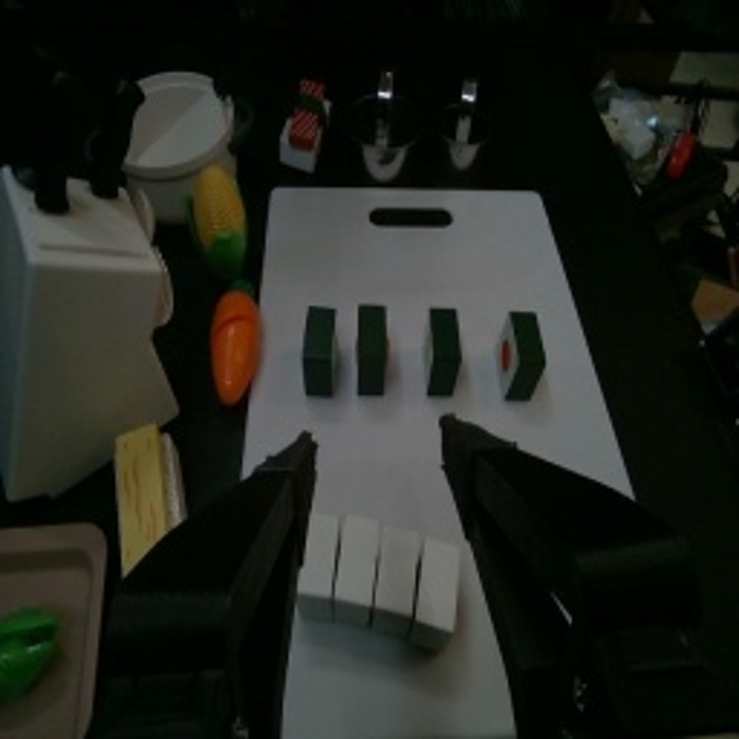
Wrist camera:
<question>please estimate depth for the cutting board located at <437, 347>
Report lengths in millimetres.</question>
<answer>322 millimetres</answer>
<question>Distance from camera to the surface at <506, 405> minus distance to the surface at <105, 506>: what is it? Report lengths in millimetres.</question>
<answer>49 millimetres</answer>
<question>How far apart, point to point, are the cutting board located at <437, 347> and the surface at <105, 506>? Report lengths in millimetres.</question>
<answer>241 millimetres</answer>
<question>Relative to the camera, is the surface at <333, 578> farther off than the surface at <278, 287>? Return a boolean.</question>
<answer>false</answer>
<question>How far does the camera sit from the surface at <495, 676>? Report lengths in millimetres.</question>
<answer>267 millimetres</answer>
